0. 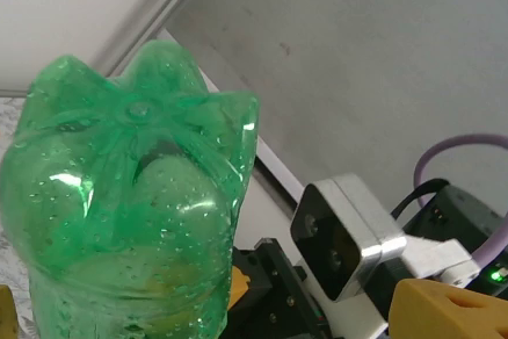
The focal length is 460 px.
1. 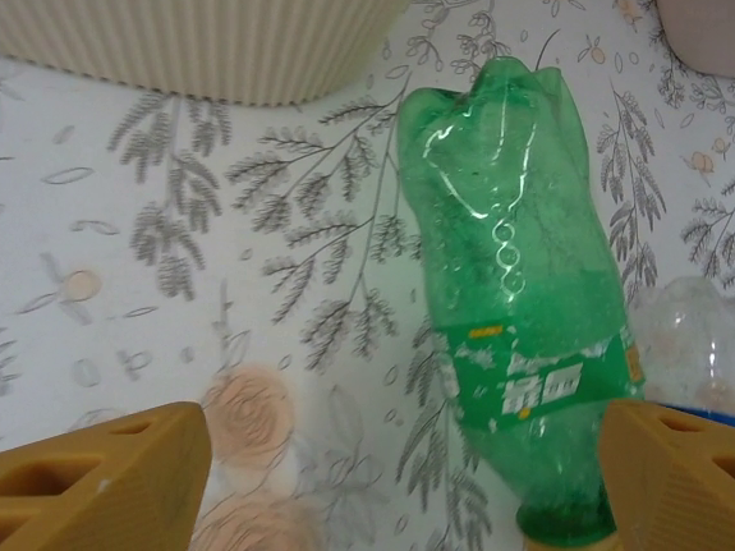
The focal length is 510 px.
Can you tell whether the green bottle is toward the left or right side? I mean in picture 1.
right
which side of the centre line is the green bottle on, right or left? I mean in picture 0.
left
